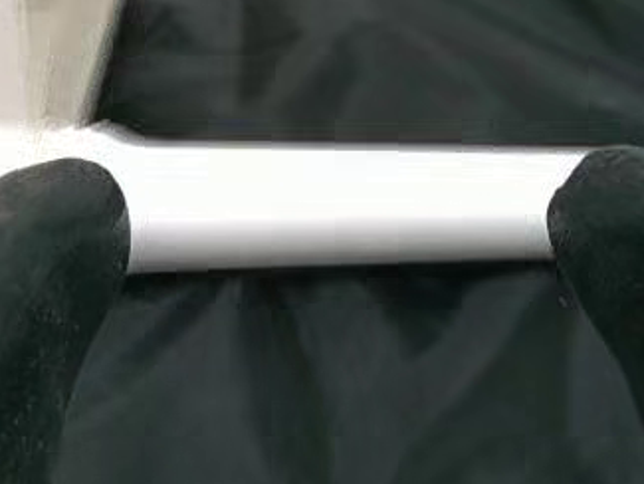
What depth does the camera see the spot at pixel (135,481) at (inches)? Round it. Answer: 8 inches
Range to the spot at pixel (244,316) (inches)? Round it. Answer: 10 inches
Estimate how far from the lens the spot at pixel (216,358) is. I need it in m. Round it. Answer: 0.23 metres
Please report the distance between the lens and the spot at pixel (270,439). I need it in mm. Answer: 211 millimetres
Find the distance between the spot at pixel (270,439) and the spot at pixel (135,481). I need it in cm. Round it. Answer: 3 centimetres
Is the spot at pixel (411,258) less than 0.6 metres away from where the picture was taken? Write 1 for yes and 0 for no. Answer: 1
